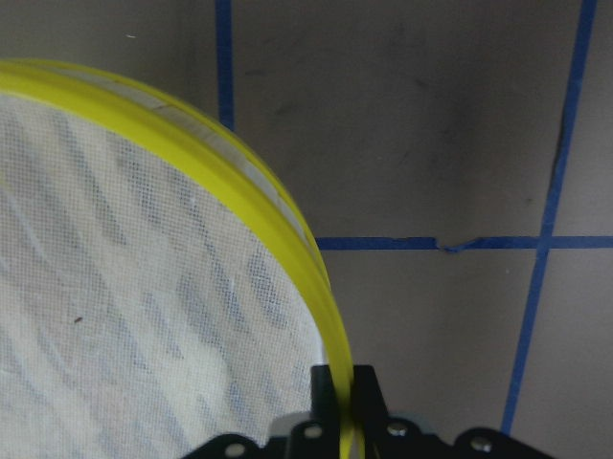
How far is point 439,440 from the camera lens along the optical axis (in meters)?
0.112

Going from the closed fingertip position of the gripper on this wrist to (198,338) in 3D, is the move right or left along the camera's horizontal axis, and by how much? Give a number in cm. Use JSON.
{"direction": "left", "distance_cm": 5.4}

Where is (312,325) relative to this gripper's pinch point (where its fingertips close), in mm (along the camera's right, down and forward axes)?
(-11, -24, 3)

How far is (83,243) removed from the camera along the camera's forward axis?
6.10 inches

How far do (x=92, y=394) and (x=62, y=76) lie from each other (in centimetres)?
12.4

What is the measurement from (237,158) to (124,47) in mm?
201

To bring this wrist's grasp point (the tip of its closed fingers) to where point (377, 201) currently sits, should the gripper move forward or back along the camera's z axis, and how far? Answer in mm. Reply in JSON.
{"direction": "forward", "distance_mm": 161}

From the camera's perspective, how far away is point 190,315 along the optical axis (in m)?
0.167

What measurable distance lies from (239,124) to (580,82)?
23.4cm

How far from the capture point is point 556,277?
34.7 centimetres

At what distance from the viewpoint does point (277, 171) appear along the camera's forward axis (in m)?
0.309

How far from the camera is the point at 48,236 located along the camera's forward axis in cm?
15.3

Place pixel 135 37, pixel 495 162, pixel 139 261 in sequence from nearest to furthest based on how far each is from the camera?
pixel 139 261 → pixel 135 37 → pixel 495 162

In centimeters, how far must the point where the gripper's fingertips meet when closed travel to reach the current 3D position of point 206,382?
5.6

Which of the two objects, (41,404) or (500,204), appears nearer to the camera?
(41,404)

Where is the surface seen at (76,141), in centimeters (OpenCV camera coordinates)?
(-7.5, -2.7, 14.1)

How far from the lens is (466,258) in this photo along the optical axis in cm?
33.8

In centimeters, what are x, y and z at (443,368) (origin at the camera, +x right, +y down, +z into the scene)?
(11.0, 11.9, 36.9)

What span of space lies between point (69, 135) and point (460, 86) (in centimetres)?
24.6

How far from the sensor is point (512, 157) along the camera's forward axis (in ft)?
1.034

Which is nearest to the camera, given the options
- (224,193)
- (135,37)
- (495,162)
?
(224,193)

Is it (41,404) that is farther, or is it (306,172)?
(306,172)

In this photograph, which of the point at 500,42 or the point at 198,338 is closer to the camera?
the point at 198,338

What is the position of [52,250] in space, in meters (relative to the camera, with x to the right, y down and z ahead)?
(-0.091, 0.008, 0.154)

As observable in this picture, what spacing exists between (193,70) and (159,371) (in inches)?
7.67

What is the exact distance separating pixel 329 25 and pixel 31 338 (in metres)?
0.237

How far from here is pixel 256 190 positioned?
12.1cm
